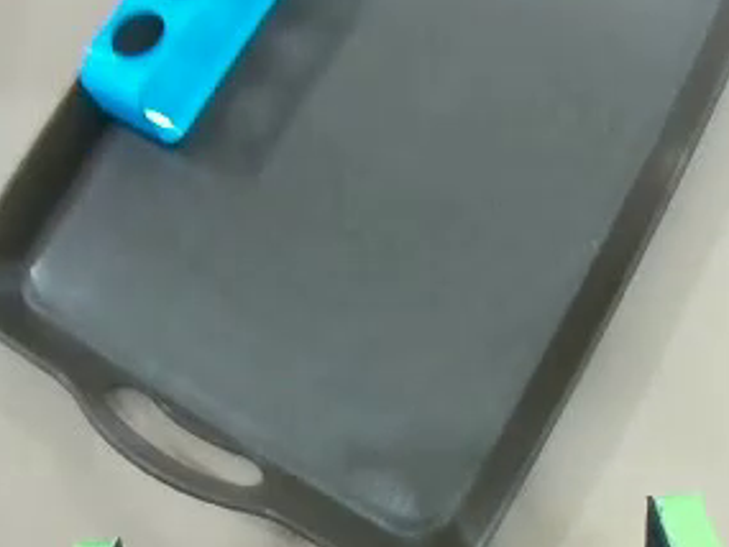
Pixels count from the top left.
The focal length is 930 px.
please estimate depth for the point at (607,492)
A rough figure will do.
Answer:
Looking through the camera, the point at (607,492) is about 411 millimeters away.
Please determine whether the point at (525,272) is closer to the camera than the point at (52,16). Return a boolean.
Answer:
True
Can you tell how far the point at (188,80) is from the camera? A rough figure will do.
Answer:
From the look of it, the point at (188,80) is 447 millimeters from the camera.
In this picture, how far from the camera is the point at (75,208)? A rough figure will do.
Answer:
The distance from the camera to the point at (75,208) is 466 millimeters.
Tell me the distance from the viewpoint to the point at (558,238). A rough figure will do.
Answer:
The point at (558,238) appears at a camera distance of 438 millimeters.
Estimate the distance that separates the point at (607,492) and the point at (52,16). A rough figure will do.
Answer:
Between the point at (607,492) and the point at (52,16), the distance is 394 millimeters.
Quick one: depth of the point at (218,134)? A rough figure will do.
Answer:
The estimated depth of the point at (218,134) from the camera is 467 millimeters.
